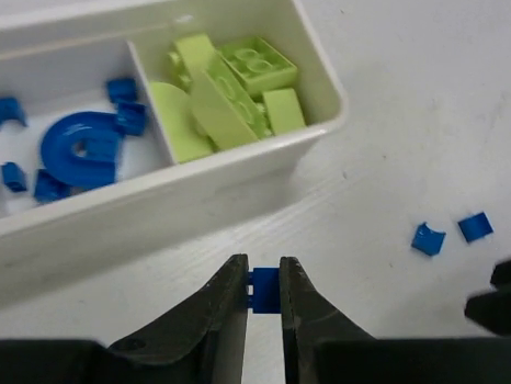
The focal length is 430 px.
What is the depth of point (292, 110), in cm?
23.9
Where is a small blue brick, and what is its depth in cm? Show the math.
Position in the image: (428, 240)
Edge pixels: (414, 233), (440, 246)
Span in the image = sqrt((440 - 414)^2 + (246 - 233)^2) = 29 px
Actual span: about 1.8 cm
Distance from the camera = focal length * actual span / span in the image = 430 * 1.8 / 29 = 26.7 cm
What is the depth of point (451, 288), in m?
0.273
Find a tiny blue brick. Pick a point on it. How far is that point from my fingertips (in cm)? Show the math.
Where the fingertips would meet: at (270, 265), depth: about 14.9 cm
Tiny blue brick: at (476, 228), depth: about 28.2 cm
Forward = object depth - fingertip depth = 28.2 - 14.9 = 13.3 cm
Right of the fingertips: about 13.1 cm
Down from the fingertips: about -1.0 cm
Straight-line distance = sqrt(forward^2 + right^2 + down^2) = sqrt(13.3^2 + 13.1^2 + (-1.0)^2) = 18.7 cm
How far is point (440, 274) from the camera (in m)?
0.274
